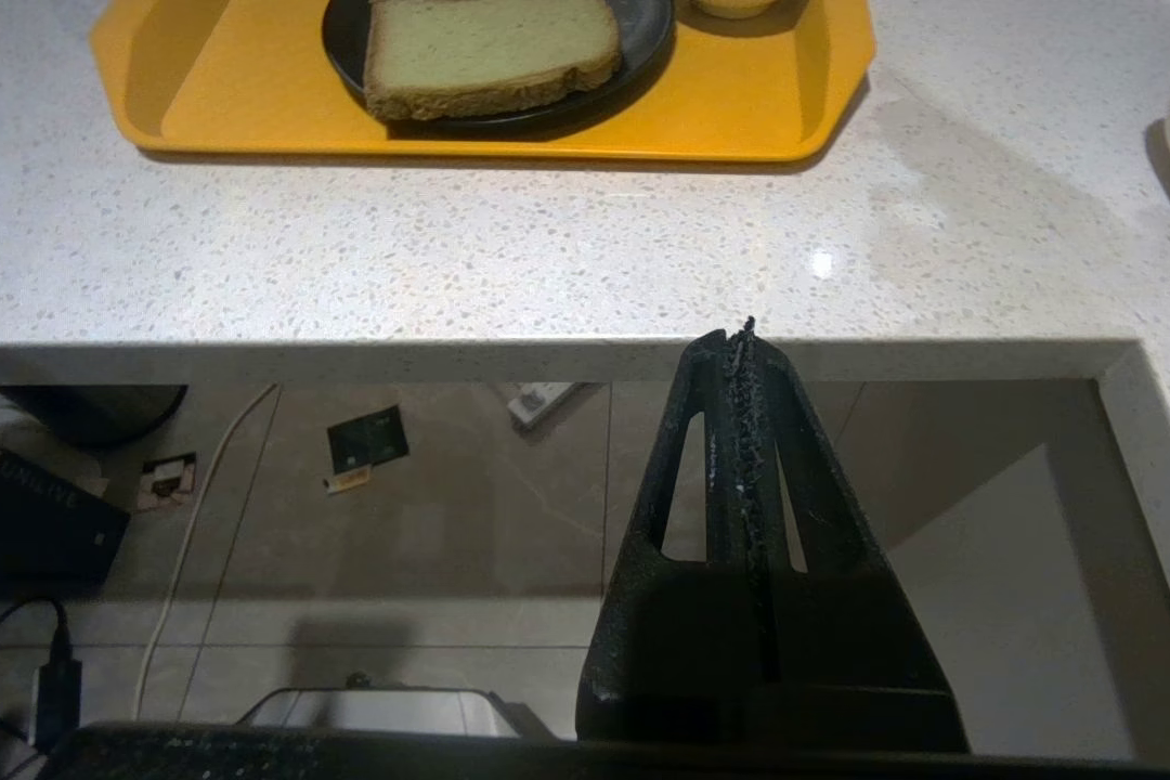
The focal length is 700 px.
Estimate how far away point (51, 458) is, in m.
1.215
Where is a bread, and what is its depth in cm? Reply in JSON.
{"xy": [471, 57], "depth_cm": 38.2}
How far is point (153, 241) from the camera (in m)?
0.352
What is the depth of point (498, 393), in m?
1.314
